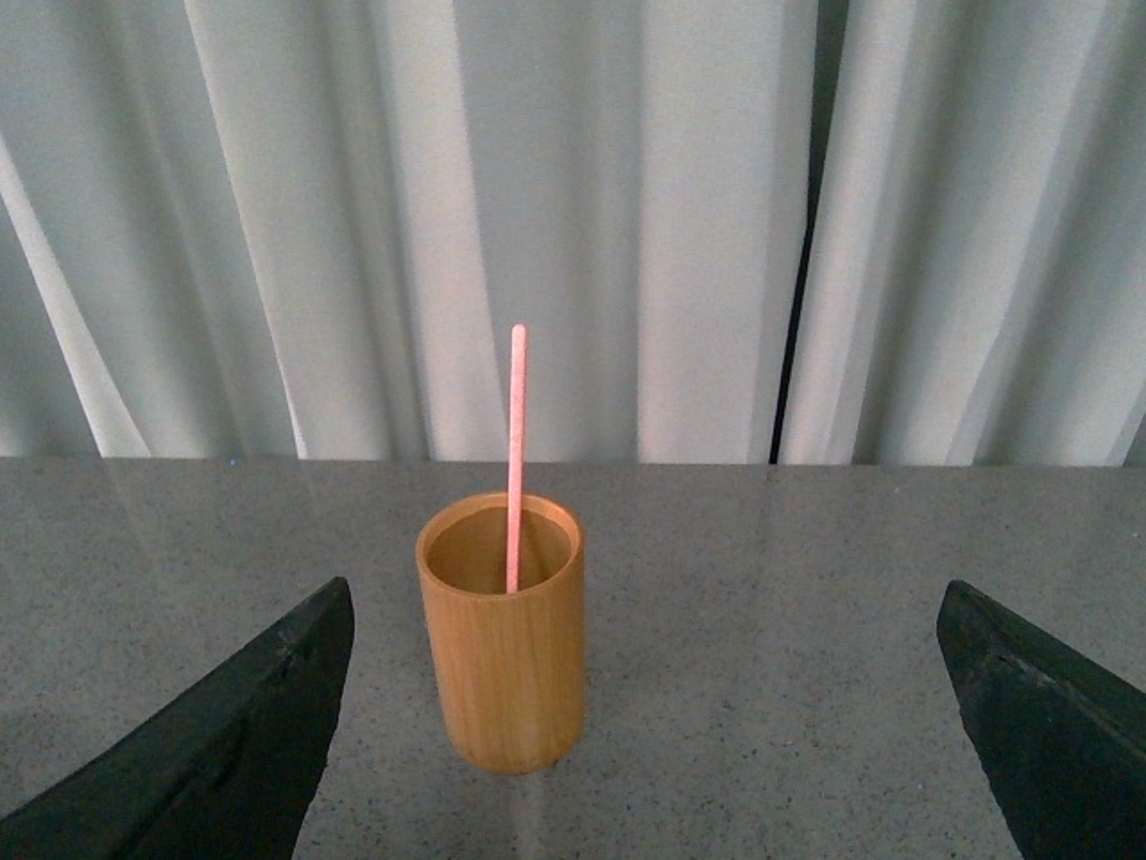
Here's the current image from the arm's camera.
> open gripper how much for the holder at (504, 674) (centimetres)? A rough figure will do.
The estimated width of the holder at (504, 674) is 8 cm.
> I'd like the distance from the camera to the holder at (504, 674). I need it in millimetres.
The distance from the camera to the holder at (504, 674) is 337 mm.
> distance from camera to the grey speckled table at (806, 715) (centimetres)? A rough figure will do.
The grey speckled table at (806, 715) has a depth from the camera of 41 cm.
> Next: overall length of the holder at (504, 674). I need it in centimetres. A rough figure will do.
The actual length of the holder at (504, 674) is close to 15 cm.
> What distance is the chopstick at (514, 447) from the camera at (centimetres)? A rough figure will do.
The distance from the camera to the chopstick at (514, 447) is 37 cm.
